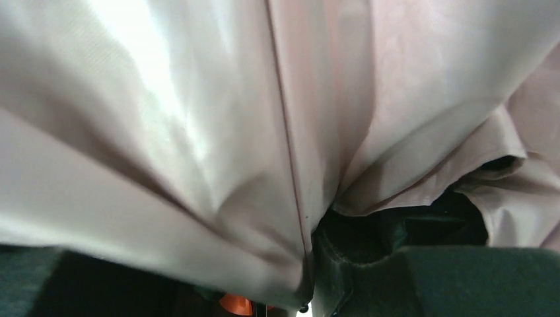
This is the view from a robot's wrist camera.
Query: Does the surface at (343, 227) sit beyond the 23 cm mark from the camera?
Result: no
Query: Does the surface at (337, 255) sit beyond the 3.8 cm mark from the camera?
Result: yes
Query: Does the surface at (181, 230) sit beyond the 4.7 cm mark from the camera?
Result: yes
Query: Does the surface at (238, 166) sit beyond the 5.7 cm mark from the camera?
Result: yes
